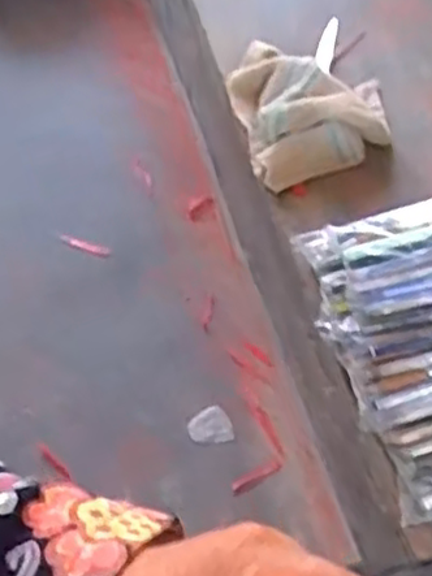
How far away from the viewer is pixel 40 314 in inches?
39.88

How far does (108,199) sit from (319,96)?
319mm

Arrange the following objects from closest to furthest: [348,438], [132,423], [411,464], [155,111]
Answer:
1. [411,464]
2. [348,438]
3. [132,423]
4. [155,111]

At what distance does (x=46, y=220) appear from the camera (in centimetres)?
104.9

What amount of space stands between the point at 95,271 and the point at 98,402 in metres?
0.16

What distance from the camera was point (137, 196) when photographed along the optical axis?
1058mm

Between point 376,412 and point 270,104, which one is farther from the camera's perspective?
point 270,104

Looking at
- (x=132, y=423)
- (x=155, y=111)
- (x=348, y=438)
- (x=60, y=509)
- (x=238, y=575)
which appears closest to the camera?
(x=238, y=575)

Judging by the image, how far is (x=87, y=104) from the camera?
45.58 inches

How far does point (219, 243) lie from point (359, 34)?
11.42 inches

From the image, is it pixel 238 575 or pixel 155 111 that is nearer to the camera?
pixel 238 575

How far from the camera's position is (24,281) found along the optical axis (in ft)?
3.37

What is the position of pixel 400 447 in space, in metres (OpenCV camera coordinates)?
(0.151, 0.131, 0.685)

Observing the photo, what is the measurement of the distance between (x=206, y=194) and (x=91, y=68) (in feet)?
0.92

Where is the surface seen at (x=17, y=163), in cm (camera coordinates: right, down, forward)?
(-24.8, -15.5, 109.2)

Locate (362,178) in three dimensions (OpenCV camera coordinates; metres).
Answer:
(0.150, -0.111, 0.872)

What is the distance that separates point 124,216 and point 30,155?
6.05 inches

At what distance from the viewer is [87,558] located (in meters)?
0.28

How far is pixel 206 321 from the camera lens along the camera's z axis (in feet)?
3.25

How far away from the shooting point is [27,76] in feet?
3.94

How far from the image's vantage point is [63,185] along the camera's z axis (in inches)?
42.07

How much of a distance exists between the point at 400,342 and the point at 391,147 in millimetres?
273

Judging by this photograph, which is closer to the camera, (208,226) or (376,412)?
(376,412)
